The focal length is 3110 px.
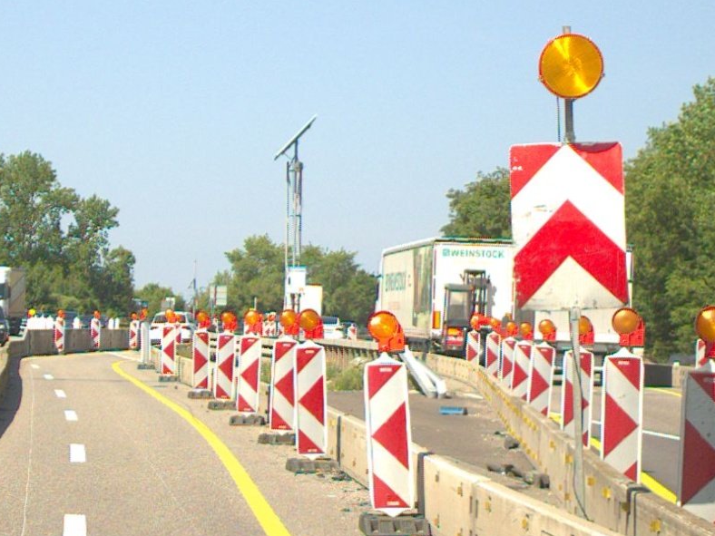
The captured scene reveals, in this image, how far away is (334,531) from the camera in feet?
70.6

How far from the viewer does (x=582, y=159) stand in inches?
653

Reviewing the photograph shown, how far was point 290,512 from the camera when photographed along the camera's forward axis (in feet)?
77.1

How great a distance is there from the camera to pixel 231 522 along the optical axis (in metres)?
22.4
